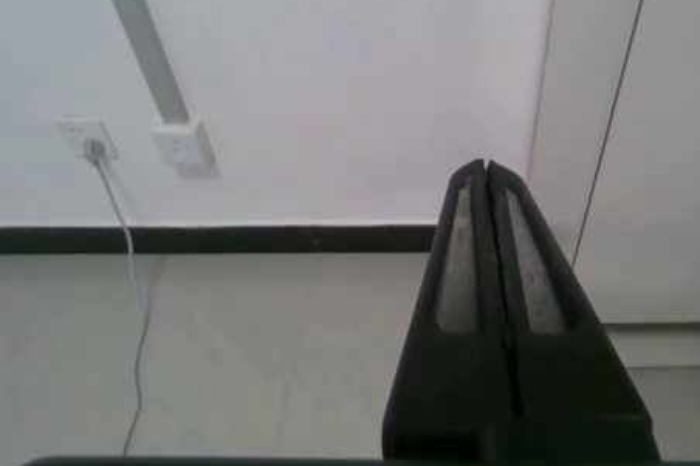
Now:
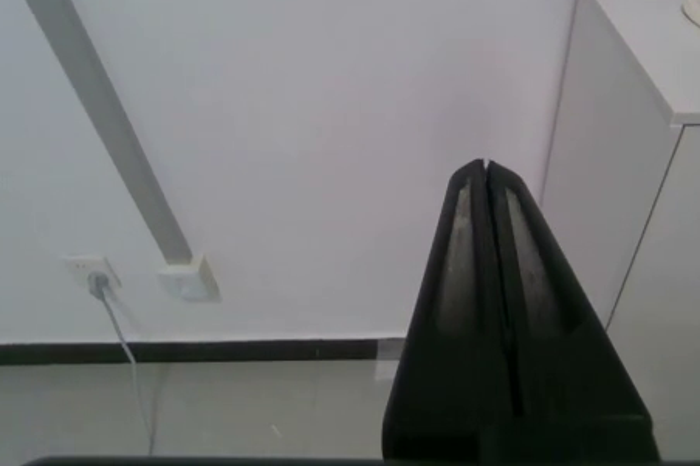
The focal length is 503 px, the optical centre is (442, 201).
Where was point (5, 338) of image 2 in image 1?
[2, 224]
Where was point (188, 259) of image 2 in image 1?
[184, 120]
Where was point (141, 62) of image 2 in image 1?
out of view
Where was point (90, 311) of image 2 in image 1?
[88, 189]
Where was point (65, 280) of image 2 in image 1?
[62, 149]
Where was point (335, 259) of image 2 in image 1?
[334, 122]
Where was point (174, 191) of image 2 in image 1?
[172, 33]
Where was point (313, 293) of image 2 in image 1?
[312, 166]
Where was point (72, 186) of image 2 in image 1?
[69, 26]
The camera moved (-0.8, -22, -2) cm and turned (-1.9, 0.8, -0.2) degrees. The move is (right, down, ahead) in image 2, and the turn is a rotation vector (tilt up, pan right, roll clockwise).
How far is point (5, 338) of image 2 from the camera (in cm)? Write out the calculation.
Same point in image 1: (2, 224)
Lens distortion: too large to triangulate
Estimated depth ≈ 82.5 cm
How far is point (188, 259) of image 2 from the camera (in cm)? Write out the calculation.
Same point in image 1: (184, 120)
Lens distortion: small
Corrected for the turn = (184, 120) rotated by (1.9, -0.8, 0.2) degrees = (174, 101)
Shift in y = 101 − 259 = -158 px
Pixels from centre = 101 − 201 = -100 px
Depth = (focal length × move down − pixels from centre × move ahead) ÷ shift = (503 × (-22) − (-100) × (-2)) ÷ (-158) = (-11066 − 200) ÷ (-158) = -11266 ÷ (-158) = 71.3 cm
